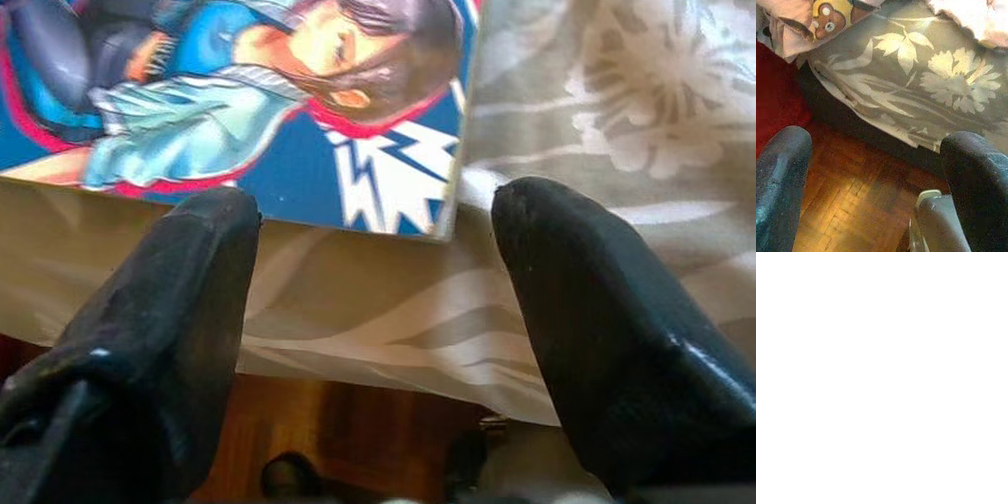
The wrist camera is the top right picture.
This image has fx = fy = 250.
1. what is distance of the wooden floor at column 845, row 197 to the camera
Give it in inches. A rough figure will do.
25 in
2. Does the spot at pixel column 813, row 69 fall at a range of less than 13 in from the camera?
No
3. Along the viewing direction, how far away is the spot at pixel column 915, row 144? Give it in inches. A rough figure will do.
20 in
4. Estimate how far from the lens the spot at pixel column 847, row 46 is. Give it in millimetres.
380 mm
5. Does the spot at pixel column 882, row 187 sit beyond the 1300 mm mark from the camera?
No
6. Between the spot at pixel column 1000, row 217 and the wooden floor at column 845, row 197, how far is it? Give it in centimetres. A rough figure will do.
62 cm
